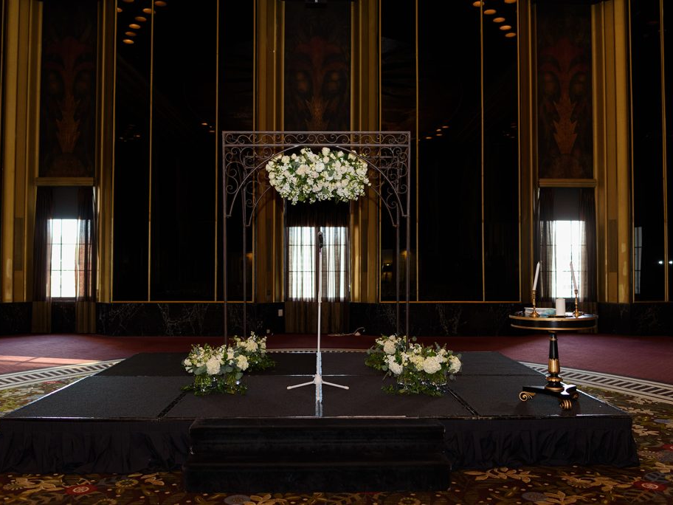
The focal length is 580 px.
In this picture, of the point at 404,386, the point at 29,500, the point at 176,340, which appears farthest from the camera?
the point at 176,340

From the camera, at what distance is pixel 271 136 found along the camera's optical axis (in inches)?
413

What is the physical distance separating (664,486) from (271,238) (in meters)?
8.15

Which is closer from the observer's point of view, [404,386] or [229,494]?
[229,494]

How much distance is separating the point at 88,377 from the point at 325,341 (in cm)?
511

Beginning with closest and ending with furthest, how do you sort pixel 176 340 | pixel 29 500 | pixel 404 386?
pixel 29 500 < pixel 404 386 < pixel 176 340

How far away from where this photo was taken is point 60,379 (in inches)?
259

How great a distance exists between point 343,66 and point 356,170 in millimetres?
5936

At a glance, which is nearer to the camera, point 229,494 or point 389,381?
point 229,494

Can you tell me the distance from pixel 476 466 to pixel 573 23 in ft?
33.1

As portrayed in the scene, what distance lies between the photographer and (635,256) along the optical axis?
10.7 m

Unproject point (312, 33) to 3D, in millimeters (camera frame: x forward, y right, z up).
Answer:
(10920, -455, 4153)

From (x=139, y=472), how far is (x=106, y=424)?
0.38m

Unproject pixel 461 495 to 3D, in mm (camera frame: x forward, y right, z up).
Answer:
(3295, 715, -1391)

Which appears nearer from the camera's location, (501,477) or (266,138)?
(501,477)

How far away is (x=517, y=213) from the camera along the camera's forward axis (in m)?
10.8

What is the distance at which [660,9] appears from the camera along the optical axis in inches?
408

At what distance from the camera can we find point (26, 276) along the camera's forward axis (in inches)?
422

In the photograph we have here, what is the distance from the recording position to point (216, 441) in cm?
359

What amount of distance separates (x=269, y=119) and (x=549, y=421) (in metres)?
8.22

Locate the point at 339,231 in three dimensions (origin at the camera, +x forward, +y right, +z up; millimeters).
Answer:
(10790, 62, 394)

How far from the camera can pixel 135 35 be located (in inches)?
426

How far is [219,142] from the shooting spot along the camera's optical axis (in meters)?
10.7
